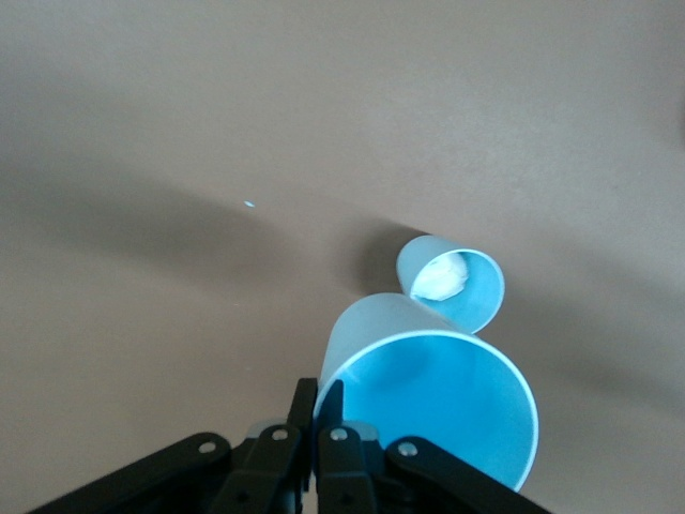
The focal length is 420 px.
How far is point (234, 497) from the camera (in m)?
0.09
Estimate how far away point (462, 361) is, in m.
0.18
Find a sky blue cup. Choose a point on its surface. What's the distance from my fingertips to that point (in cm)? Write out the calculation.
Where the fingertips would meet: pixel (319, 418), depth ≈ 16.4 cm
Sky blue cup: pixel (472, 307), depth ≈ 38.0 cm
Forward = object depth - fingertip depth = 38.0 - 16.4 = 21.6 cm
Right of the fingertips ≈ 12.6 cm
Down from the fingertips ≈ -2.0 cm
Total distance = √(forward² + right² + down²) = √(21.6² + 12.6² + (-2.0)²) = 25.1 cm
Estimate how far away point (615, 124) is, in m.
0.38
